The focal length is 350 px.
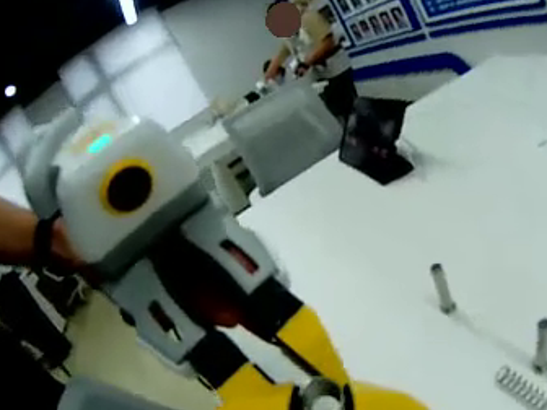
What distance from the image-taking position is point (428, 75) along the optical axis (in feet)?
9.148

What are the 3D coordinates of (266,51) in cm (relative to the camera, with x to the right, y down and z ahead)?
(-15.3, -212.1, 439.8)

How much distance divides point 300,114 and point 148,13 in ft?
12.141

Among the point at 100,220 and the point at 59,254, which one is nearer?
the point at 100,220

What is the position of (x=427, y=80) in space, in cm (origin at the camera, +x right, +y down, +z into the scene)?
(140.7, -120.2, 283.9)

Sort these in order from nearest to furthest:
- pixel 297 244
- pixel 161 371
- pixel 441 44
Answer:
pixel 297 244 → pixel 161 371 → pixel 441 44

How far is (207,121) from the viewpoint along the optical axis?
14.205 feet

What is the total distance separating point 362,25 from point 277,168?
254.9 cm

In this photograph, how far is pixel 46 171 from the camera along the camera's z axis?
5.37 inches

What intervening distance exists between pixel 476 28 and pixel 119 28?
4.145 m

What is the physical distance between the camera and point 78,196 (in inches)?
5.17

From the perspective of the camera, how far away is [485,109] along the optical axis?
0.615 m

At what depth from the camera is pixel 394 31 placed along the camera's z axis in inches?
109.76

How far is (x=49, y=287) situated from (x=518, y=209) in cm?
404.7

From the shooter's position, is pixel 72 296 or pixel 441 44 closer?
pixel 441 44

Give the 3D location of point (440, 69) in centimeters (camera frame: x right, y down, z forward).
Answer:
(142.7, -123.3, 259.3)

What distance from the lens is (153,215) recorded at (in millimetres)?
159

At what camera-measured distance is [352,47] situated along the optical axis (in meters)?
3.514

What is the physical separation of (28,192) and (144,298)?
0.264 feet

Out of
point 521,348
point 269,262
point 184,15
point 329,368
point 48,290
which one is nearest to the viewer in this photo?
point 329,368

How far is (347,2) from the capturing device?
305.0 cm

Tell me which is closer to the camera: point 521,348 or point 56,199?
point 56,199

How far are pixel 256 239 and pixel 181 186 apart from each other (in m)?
0.047
